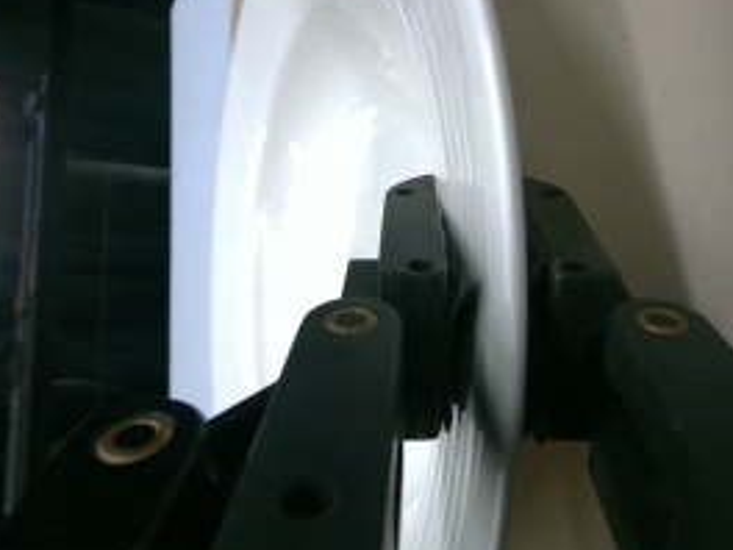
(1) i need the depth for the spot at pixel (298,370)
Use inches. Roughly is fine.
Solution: 3 inches
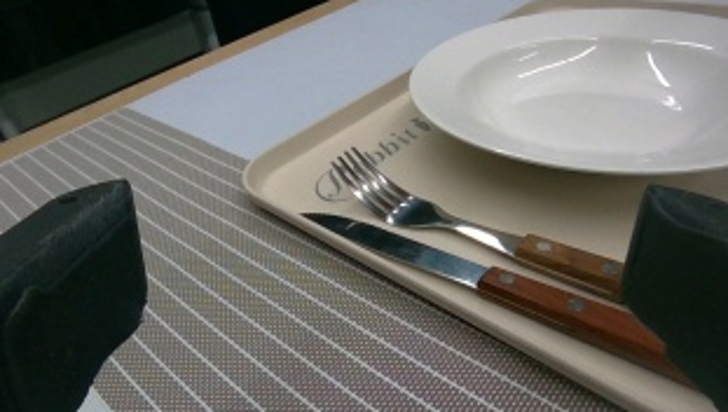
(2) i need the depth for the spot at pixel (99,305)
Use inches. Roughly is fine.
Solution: 3 inches
